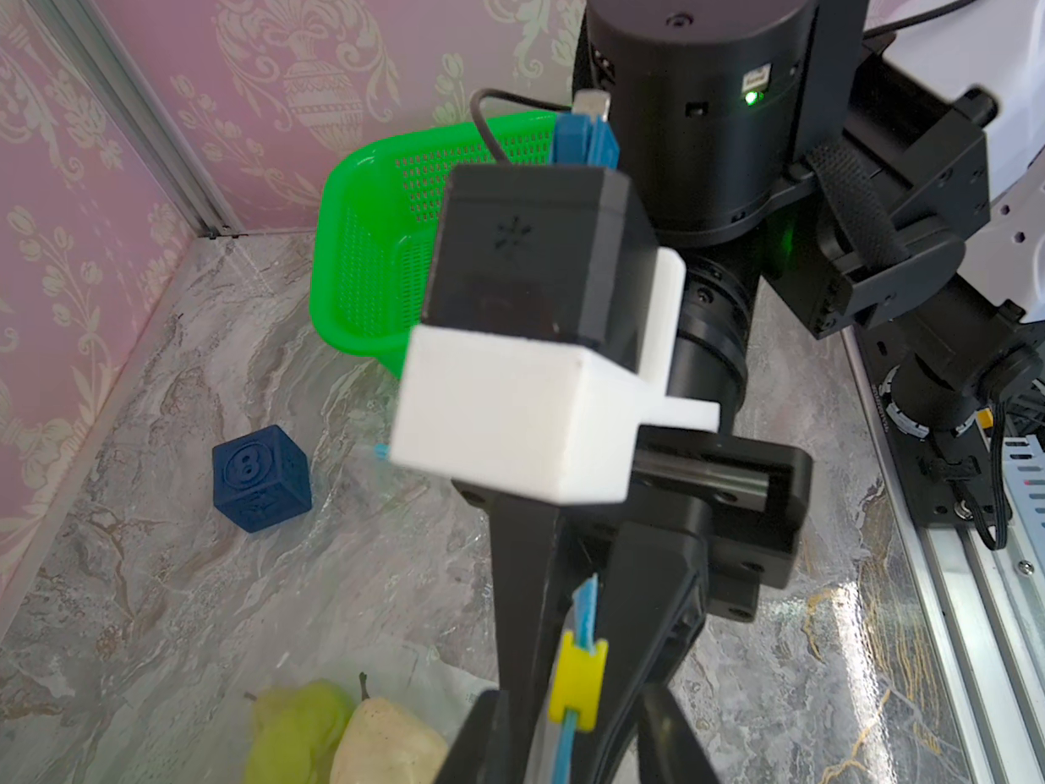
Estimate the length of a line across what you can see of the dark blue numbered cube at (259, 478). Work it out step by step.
True span ≈ 7.4 cm
Edges: (244, 436), (276, 525)
Span in pixels = √((276 − 244)² + (525 − 436)²) = 95 px
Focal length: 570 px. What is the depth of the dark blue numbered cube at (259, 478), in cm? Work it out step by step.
Depth = focal length × true span / span in pixels = 570 × 7.4 / 95 = 44.4 cm
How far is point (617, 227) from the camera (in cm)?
7.9
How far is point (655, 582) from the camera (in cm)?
13.6
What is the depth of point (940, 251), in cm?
19.6
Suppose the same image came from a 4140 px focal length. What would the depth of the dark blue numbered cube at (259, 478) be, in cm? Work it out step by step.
Depth = focal length × true span / span in pixels = 4140 × 7.4 / 95 = 322.5 cm
